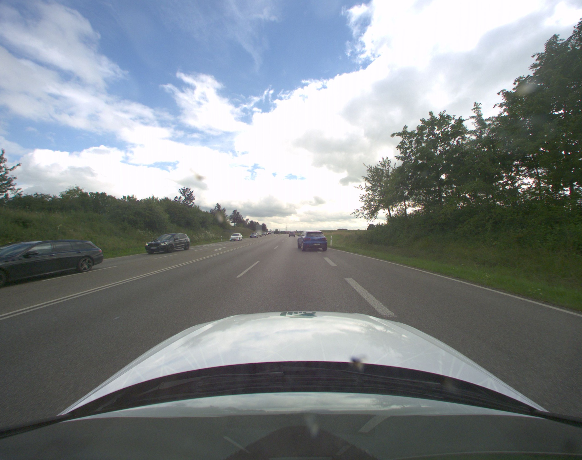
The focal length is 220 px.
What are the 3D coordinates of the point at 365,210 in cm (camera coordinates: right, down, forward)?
(777, -201, 2390)

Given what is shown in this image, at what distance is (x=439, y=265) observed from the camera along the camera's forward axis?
30.5 feet

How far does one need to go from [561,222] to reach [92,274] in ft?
63.9

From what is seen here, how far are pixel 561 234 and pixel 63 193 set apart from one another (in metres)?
42.5

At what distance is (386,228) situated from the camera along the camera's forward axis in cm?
1955

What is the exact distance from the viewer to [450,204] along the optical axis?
14.1m

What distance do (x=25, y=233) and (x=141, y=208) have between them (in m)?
13.0

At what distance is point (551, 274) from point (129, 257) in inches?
880

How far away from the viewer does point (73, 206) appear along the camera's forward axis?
24.8 metres

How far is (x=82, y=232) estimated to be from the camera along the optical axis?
19607 mm

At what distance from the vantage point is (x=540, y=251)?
8458 millimetres

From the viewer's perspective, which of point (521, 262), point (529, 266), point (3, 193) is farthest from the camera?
point (3, 193)

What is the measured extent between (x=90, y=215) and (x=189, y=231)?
16167mm

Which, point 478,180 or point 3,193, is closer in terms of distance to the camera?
point 478,180

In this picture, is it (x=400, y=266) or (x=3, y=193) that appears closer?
(x=400, y=266)

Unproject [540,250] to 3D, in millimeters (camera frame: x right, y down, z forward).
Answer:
(9566, 842, 8487)

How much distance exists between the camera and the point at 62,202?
80.7 feet

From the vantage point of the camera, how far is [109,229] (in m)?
22.6

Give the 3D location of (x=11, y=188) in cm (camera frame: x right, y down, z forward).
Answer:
(-2617, -368, 2008)

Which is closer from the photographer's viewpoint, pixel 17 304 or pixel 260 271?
pixel 17 304

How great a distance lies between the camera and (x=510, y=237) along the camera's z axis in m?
9.68

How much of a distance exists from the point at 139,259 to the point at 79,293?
31.2 ft

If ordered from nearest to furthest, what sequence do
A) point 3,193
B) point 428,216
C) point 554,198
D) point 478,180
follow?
1. point 554,198
2. point 478,180
3. point 428,216
4. point 3,193
